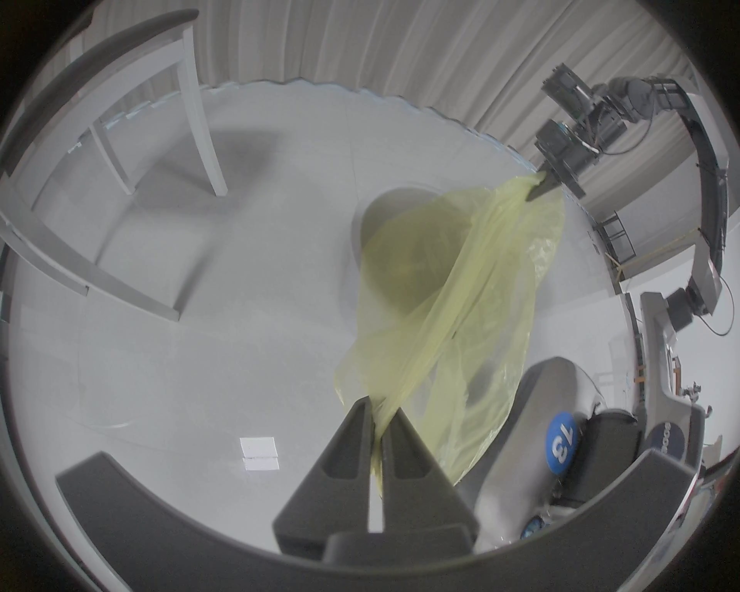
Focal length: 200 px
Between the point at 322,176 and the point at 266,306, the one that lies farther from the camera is the point at 322,176.
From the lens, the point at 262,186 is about 458 mm away.
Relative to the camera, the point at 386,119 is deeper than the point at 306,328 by 373 mm.
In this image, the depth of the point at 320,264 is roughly 437 mm.
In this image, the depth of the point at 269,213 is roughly 441 mm.
